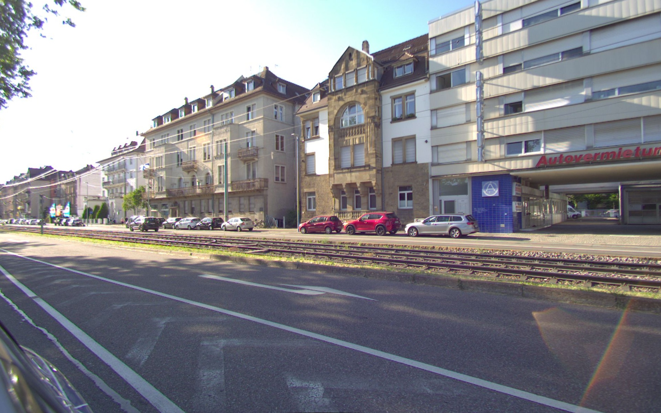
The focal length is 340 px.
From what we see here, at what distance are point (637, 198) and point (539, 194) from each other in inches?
445

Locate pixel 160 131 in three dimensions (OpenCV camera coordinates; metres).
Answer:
(-26.84, -11.68, 56.05)

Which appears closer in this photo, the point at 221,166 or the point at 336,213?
the point at 336,213

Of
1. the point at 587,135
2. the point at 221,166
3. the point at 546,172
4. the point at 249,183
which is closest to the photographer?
the point at 587,135

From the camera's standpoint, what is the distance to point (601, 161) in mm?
20042

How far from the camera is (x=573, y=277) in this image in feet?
27.3

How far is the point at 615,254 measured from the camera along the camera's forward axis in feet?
37.2

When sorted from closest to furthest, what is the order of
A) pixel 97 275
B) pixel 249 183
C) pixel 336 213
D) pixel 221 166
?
1. pixel 97 275
2. pixel 336 213
3. pixel 249 183
4. pixel 221 166

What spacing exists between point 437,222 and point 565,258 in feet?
34.1

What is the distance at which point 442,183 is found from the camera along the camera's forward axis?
2681cm

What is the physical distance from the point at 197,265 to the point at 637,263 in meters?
12.8

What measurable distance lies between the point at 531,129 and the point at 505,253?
13404 millimetres

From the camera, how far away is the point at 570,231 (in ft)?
78.2

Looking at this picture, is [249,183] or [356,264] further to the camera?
[249,183]

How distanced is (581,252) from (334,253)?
375 inches

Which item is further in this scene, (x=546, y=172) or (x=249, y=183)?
(x=249, y=183)

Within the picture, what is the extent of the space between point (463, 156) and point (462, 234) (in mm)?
6929

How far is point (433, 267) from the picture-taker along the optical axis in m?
10.5

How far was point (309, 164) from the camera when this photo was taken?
3540cm

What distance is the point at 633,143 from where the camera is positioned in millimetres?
19328

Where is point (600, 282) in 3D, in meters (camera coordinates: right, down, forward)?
(6.34, 1.73, 7.90)

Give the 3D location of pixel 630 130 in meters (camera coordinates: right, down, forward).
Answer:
(17.25, -4.13, 19.41)

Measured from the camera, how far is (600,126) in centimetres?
2023
